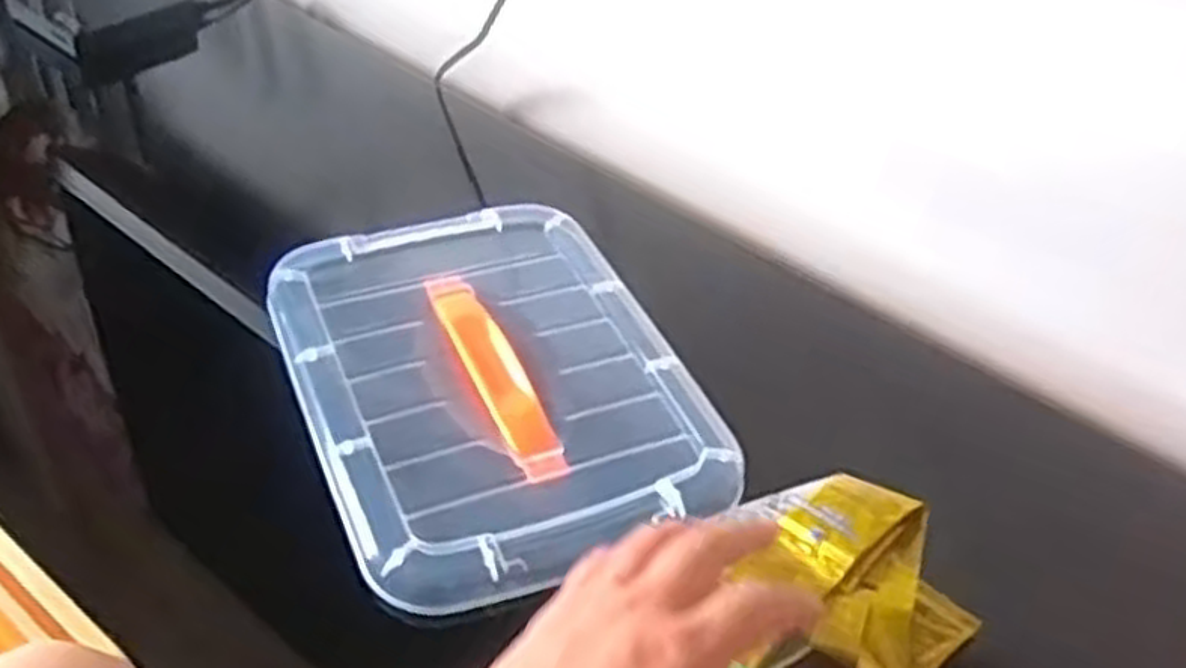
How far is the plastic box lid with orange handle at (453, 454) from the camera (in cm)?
58.3
